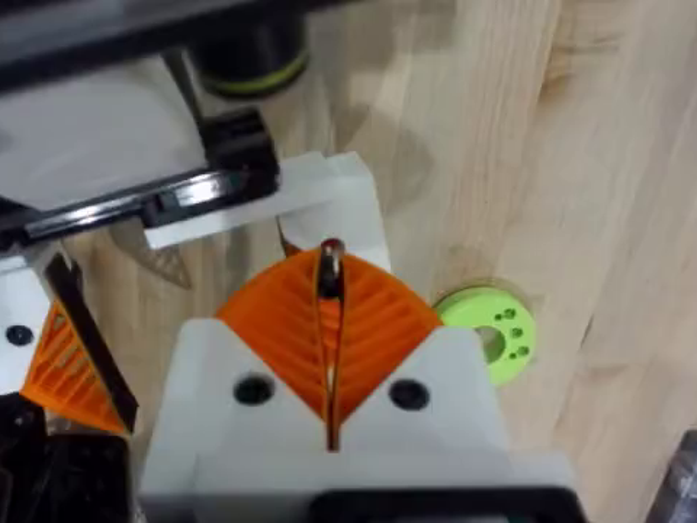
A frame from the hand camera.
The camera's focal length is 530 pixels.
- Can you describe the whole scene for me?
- A white gripper with orange ribbed fingers reaches in from the bottom over a pale wooden surface. A bright green round part with a hole in it lies to the right of the fingers. Black and white equipment fills the upper left, and another orange ribbed piece is visible at the left edge.
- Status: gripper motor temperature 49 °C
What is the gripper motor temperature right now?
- The gripper motor temperature is 49 °C.
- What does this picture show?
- It shows a close view of a white and orange gripper over a light wooden surface, with a green disc and some black and white equipment nearby.
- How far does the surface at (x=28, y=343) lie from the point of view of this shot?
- Its depth is about 206 mm.
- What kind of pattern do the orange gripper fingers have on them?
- They have slanted, parallel ridges running across them.
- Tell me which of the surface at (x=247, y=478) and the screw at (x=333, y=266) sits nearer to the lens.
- The surface at (x=247, y=478) is in front.
